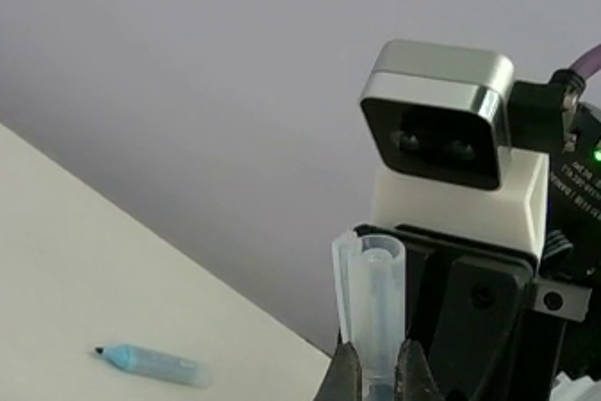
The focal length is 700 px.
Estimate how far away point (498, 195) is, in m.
0.221
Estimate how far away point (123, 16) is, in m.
0.746
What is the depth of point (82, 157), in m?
0.806
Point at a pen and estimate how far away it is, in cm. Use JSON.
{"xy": [132, 359], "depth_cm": 56.5}
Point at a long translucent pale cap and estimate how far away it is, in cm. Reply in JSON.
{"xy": [370, 264], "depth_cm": 13.2}
